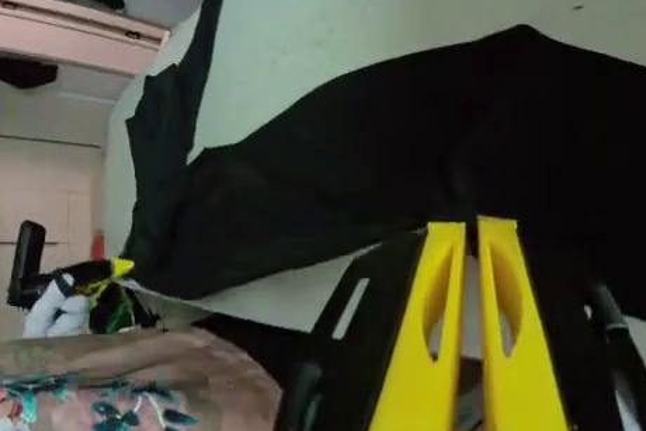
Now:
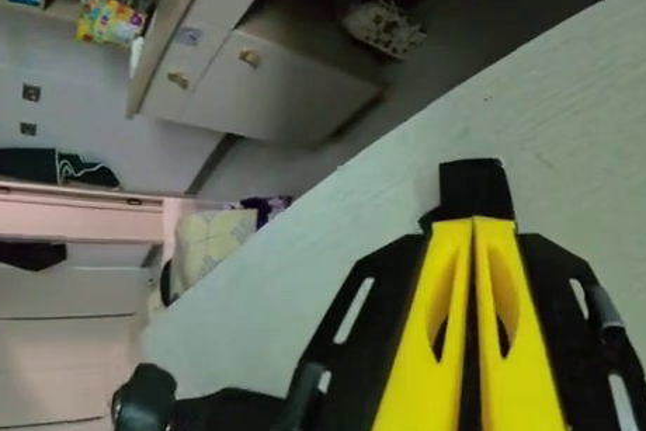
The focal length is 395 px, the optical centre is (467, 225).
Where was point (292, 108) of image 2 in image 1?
out of view
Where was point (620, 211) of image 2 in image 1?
out of view
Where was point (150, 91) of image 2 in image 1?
out of view
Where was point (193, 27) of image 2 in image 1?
out of view
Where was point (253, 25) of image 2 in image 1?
out of view
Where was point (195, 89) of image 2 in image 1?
out of view
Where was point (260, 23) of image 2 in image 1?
out of view
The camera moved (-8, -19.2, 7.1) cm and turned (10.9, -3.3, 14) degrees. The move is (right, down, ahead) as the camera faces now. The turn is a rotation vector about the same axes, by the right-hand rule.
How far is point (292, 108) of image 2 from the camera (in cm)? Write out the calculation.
Same point in image 1: out of view, so can't triangulate
Depth by eye ≈ 118.5 cm
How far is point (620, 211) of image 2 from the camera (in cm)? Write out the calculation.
Same point in image 1: out of view, so can't triangulate
Depth by eye ≈ 20.1 cm
